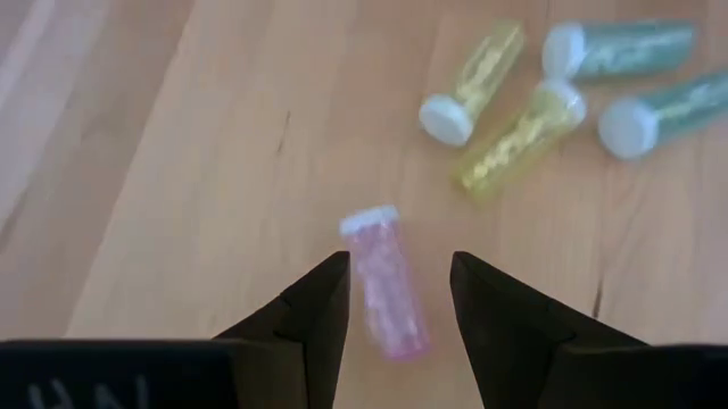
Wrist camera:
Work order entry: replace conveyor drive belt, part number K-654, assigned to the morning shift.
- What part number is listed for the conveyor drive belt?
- K-654
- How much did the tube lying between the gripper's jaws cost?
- Can't tell from the photo.
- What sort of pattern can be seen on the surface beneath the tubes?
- It has a light wood-grain pattern with a few dark streaks.
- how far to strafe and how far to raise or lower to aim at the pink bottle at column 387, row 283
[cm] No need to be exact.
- In the wrist camera view, aligning the jaws with the pink bottle at column 387, row 283 takes a move of 0 centimetres left and 3 centimetres down.
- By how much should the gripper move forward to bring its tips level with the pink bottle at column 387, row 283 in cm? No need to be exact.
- In the gripper's forward direction, the gap from the tips to the pink bottle at column 387, row 283 measures 5 centimetres.
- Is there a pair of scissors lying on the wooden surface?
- No, there are no scissors on the surface.
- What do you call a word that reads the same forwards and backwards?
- A palindrome
